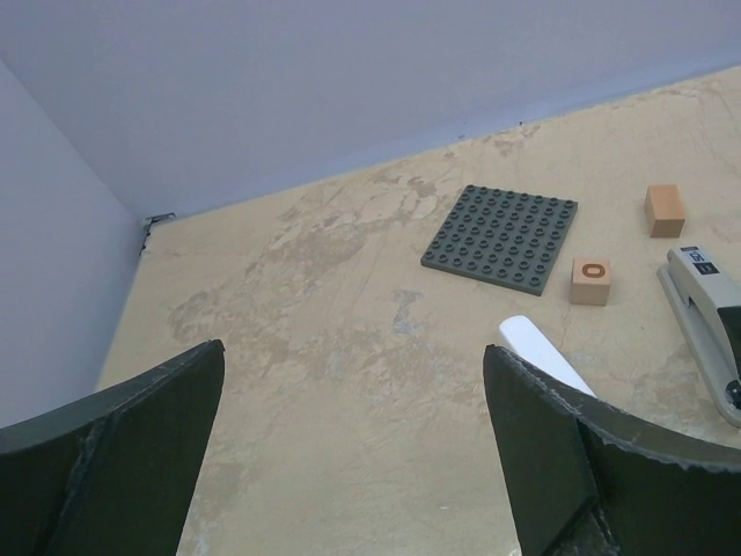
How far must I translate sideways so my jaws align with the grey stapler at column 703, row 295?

25.7 centimetres to the right

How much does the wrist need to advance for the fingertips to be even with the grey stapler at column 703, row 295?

about 13.6 centimetres

